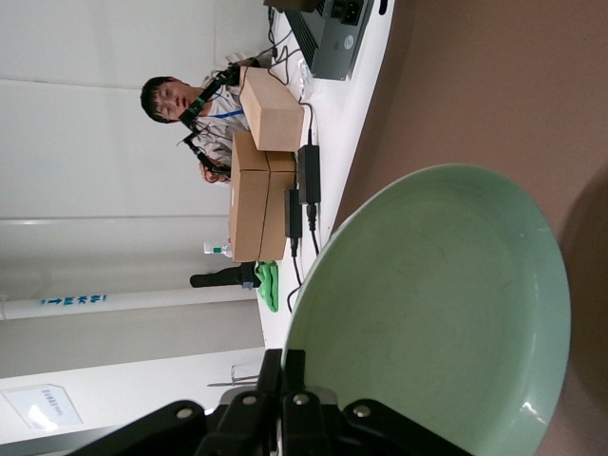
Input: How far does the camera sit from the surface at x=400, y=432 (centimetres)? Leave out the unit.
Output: 9.8
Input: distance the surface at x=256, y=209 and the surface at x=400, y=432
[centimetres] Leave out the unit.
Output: 76.9
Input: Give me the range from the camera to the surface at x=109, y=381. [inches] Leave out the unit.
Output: 92.8
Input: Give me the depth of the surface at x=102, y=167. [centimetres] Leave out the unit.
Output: 203.6
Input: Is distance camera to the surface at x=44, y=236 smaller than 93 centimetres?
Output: No
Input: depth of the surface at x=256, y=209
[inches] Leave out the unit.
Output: 33.4
